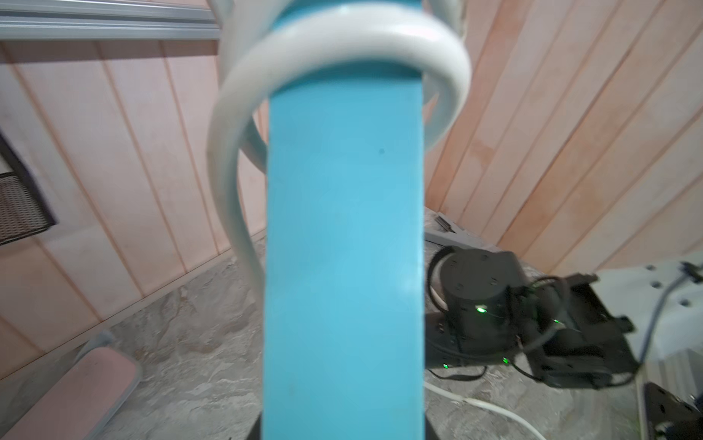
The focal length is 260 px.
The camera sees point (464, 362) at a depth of 25.8 centimeters.
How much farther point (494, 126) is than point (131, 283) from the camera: 25.1 centimeters.
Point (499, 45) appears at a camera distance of 58.6 centimeters.
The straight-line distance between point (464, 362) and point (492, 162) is 55.8 centimeters.
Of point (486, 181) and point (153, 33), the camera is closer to point (153, 33).
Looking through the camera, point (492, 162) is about 67.8 centimeters away.
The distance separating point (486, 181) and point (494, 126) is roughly 13.1 centimeters.
